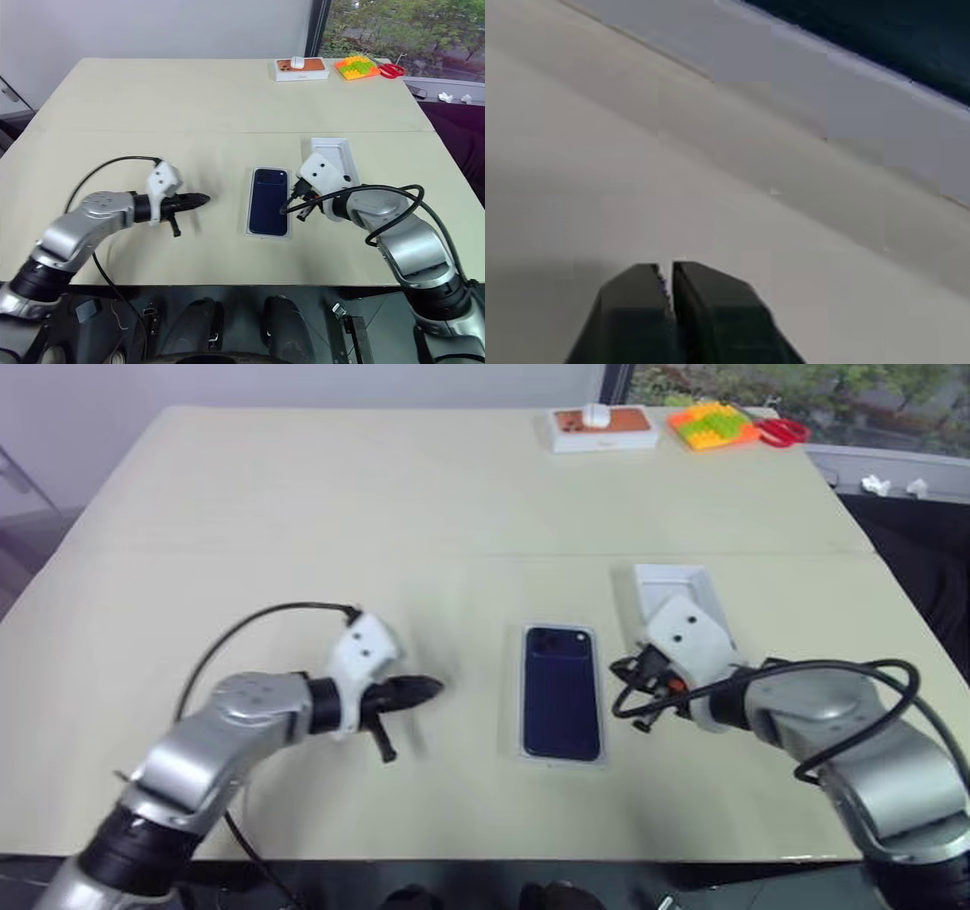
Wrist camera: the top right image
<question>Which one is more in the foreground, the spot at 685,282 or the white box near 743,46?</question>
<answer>spot at 685,282</answer>
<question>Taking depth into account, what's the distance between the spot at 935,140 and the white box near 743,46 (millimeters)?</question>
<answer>44</answer>
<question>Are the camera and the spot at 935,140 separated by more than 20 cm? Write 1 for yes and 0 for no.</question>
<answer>0</answer>
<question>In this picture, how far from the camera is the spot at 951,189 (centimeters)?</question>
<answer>15.5</answer>
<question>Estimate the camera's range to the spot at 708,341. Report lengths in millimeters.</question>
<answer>71</answer>
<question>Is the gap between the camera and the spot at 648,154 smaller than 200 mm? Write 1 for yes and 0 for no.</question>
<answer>1</answer>
